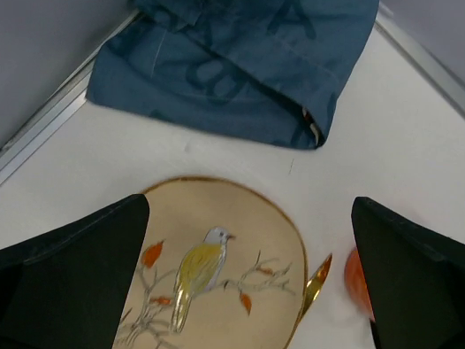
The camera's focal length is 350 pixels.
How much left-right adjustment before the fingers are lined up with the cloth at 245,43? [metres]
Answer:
Estimate: 0.013 m left.
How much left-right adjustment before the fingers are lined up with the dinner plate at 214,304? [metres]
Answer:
Estimate: 0.041 m left.
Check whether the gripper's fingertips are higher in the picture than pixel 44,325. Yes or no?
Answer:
Yes.
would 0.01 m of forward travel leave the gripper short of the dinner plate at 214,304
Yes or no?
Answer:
Yes
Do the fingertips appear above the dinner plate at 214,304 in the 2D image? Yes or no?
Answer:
Yes.
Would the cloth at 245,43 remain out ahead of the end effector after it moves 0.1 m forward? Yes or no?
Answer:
Yes
